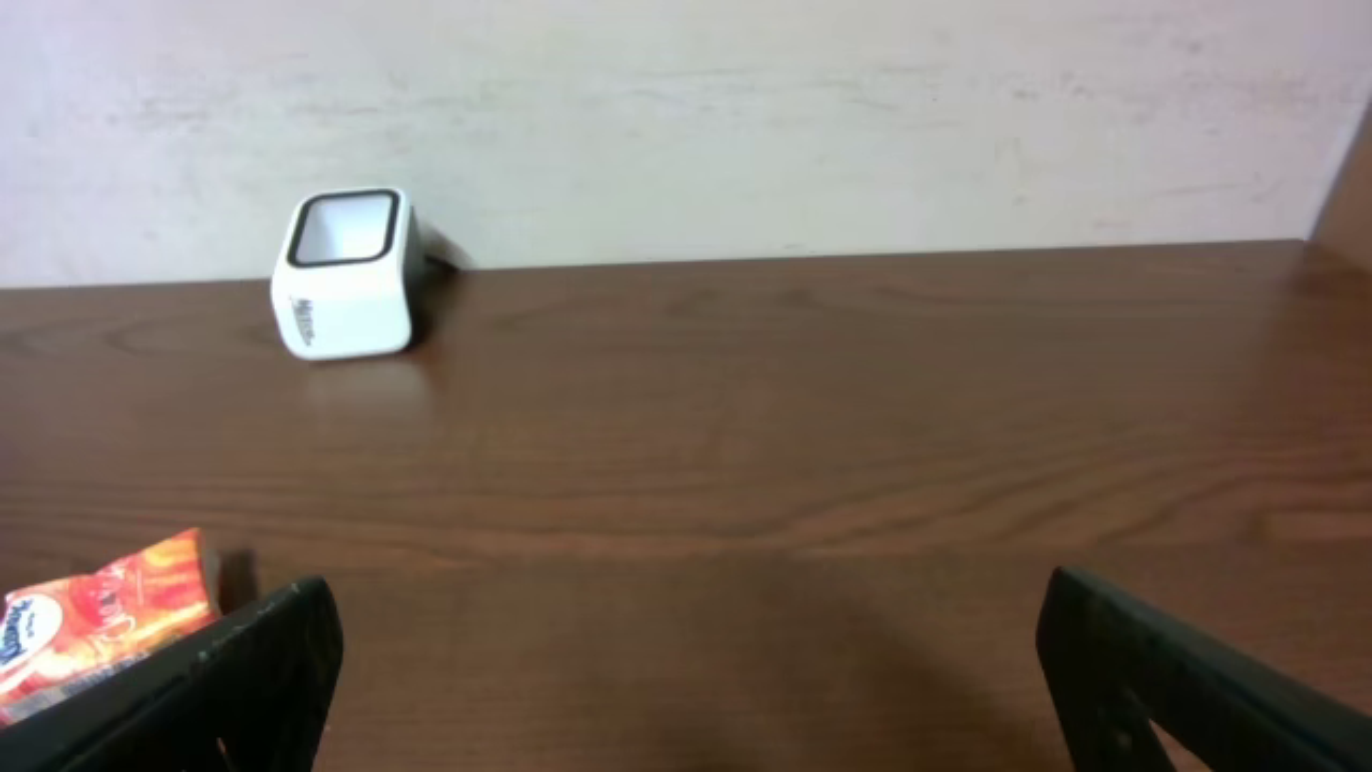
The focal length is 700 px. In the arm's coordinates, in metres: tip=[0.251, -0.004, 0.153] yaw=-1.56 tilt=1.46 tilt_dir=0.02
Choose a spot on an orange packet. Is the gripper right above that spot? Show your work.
Orange packet: pixel (88, 622)
Spot straight below the gripper: below the picture
Offset right in the picture ≈ -0.239 m
Offset up in the picture ≈ 0.117 m
Picture right, in the arm's axes = (cos(yaw), sin(yaw)) = (cos(-1.56), sin(-1.56)) = (0.011, -1.000)
Picture up, in the arm's axes = (-sin(yaw), cos(yaw)) = (1.000, 0.011)
Move = offset right × picture right + offset up × picture up = -0.239 × (0.011, -1.000) + 0.117 × (1.000, 0.011) = (0.114, 0.240) m
New position = tip + move = (0.251, -0.004) + (0.114, 0.240) = (0.365, 0.236) m
Distance to move = √(0.114² + 0.240²) = 0.266 m
Lined up (within 0.02 m)? 0.266 ≥ 0.02, so no
